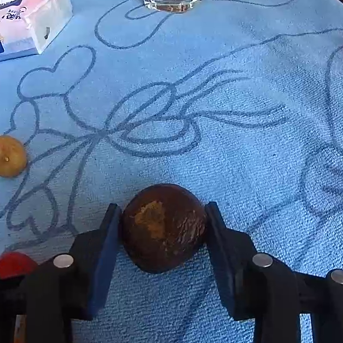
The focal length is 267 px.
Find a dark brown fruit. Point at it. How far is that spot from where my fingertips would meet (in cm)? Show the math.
Where the fingertips would meet: at (164, 215), depth ≈ 12.9 cm
Dark brown fruit: at (163, 226), depth ≈ 10.2 cm
Forward = object depth - fingertip depth = 10.2 - 12.9 = -2.7 cm
Right of the fingertips ≈ -0.1 cm
Down from the fingertips ≈ -0.3 cm
Distance = √(forward² + right² + down²) = √((-2.7)² + (-0.1)² + (-0.3)²) = 2.7 cm
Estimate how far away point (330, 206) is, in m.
0.113
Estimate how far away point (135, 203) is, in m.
0.111
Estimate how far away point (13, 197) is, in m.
0.144
